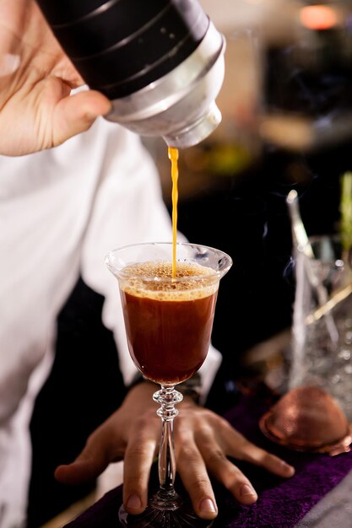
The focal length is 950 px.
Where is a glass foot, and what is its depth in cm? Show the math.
Position in the image: (165, 518)
Endpoints: (119, 518), (213, 520)
Span in pixels = √((213 − 119)² + (520 − 518)²) = 94 px
True span ≈ 6.3 cm
Depth = focal length × true span ÷ span in pixels = 950 × 6.3 ÷ 94 = 63.7 cm
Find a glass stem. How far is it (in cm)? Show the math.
Position in the image: (167, 437)
Endpoints: (166, 494), (167, 385)
Span in pixels = √((167 − 166)² + (494 − 385)²) = 109 px
True span ≈ 7.4 cm
Depth = focal length × true span ÷ span in pixels = 950 × 7.4 ÷ 109 = 64.5 cm
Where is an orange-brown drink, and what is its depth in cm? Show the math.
Position in the image: (169, 319)
Endpoints: (167, 384), (170, 263)
Span in pixels = √((170 − 167)² + (384 − 263)²) = 121 px
True span ≈ 8.1 cm
Depth = focal length × true span ÷ span in pixels = 950 × 8.1 ÷ 121 = 63.6 cm
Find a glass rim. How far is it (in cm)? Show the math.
Position in the image: (169, 279)
Endpoints: (105, 261), (231, 262)
Span in pixels = √((231 − 105)² + (262 − 261)²) = 126 px
True span ≈ 8.4 cm
Depth = focal length × true span ÷ span in pixels = 950 × 8.4 ÷ 126 = 63.3 cm
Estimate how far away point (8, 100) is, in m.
0.648
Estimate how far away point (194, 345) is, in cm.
64.2
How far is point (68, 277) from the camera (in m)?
0.952
